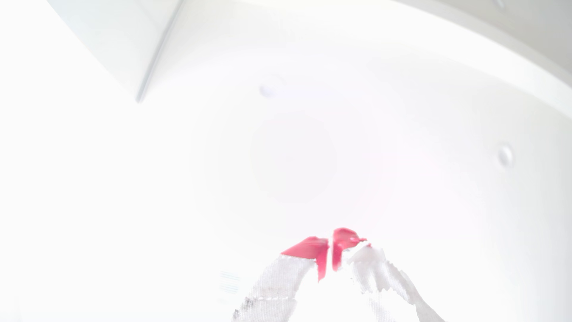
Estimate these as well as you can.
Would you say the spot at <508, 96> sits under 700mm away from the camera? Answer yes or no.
Yes
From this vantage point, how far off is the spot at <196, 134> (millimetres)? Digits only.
326
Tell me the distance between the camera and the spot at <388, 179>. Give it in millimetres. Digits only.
331
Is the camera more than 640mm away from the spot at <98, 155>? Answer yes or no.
No
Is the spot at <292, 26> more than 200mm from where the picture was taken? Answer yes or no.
Yes
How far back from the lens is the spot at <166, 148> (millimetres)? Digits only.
324
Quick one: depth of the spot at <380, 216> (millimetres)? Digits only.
327
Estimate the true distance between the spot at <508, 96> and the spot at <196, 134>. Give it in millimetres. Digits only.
340
